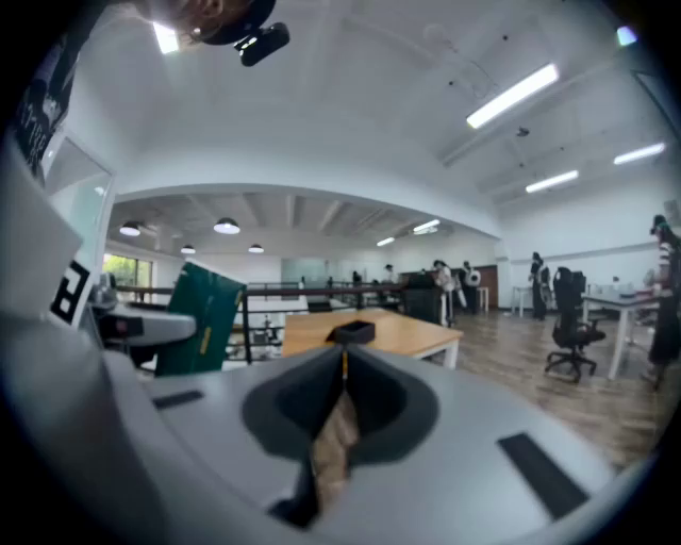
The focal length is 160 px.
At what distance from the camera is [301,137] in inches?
70.31

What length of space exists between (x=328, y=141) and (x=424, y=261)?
5.36 metres

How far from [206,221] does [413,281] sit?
7864 millimetres

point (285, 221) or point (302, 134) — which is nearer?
point (302, 134)

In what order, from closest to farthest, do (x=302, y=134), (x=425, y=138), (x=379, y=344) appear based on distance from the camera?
(x=379, y=344) → (x=302, y=134) → (x=425, y=138)

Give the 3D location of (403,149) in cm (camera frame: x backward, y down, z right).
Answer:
(-236.9, -207.4, 102.7)

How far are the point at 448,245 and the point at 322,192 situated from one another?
544.2 cm

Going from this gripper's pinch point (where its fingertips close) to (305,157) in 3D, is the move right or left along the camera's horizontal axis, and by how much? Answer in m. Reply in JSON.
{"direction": "left", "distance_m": 0.501}

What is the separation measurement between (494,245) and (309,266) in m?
6.94

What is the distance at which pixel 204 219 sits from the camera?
519.2 centimetres

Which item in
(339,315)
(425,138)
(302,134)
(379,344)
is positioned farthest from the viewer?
(425,138)

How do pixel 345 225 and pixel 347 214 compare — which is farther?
pixel 345 225

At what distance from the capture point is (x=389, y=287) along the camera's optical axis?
2.02 m

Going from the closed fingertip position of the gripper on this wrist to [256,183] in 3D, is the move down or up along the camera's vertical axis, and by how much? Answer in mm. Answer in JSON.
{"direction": "up", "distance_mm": 985}

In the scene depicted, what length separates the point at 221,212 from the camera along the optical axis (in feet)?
16.01

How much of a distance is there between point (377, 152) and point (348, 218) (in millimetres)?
4038

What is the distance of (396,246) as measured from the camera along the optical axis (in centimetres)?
653.7

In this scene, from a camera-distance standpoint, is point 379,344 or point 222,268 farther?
point 222,268

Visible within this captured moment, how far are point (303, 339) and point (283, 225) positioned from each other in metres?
6.58

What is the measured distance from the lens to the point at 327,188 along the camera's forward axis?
1818mm

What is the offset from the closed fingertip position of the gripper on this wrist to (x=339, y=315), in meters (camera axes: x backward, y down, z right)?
(-1.325, 0.397, -0.046)

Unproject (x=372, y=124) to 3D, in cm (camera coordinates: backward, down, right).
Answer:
(-215.6, -241.7, 46.0)

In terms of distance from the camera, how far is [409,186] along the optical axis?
2309 mm

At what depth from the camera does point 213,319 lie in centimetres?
16.9

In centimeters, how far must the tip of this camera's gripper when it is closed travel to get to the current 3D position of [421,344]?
81.5

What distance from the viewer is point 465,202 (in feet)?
9.41

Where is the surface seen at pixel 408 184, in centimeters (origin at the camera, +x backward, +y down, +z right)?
(-230.4, -131.4, 99.7)
